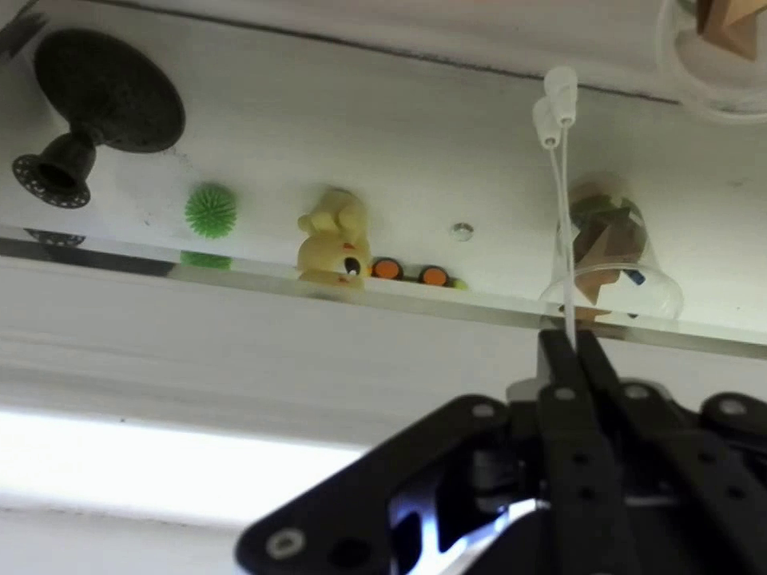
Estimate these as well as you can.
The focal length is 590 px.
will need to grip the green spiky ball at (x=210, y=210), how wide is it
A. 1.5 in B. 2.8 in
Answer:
A
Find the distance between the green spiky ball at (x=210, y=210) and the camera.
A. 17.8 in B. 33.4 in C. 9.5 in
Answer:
A
